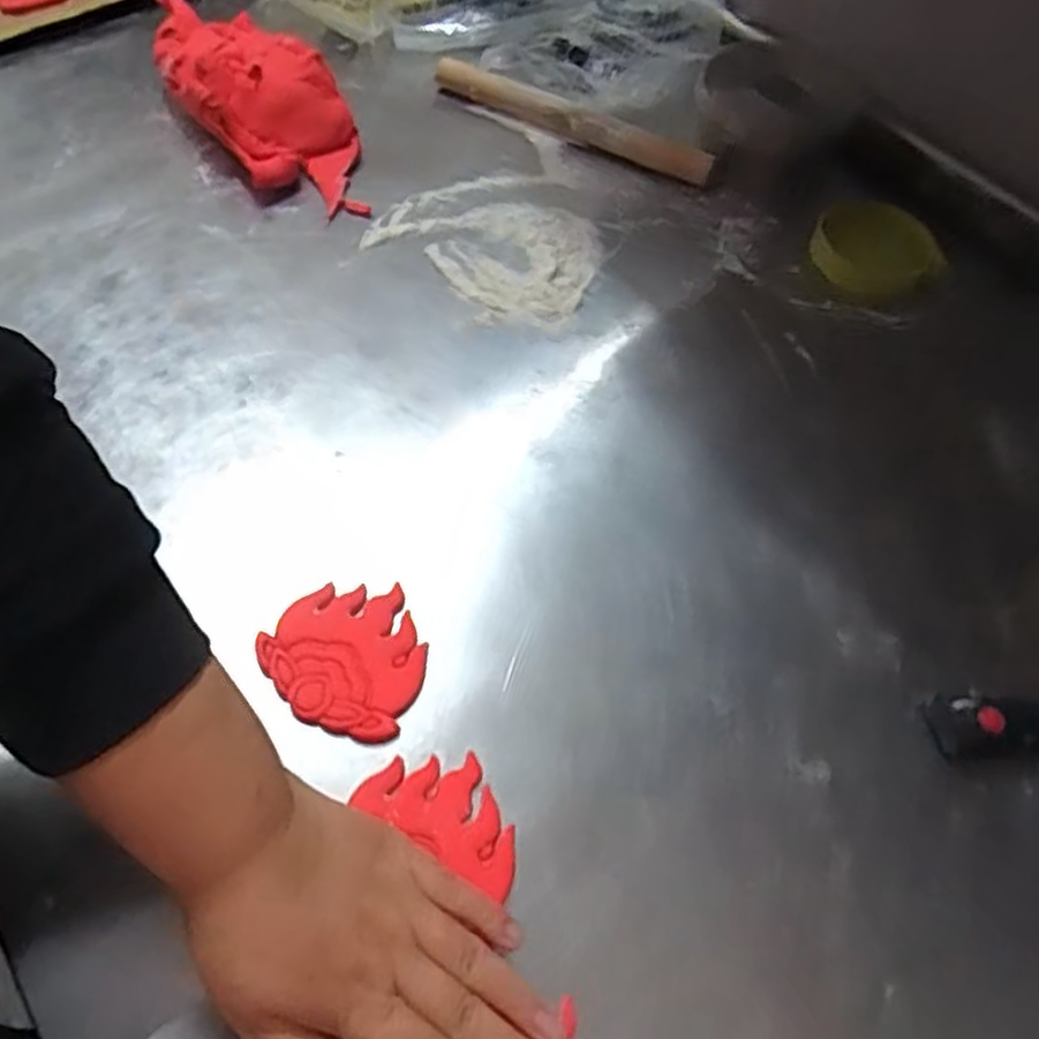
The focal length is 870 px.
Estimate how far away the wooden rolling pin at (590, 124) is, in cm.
69.3
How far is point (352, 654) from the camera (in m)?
0.444
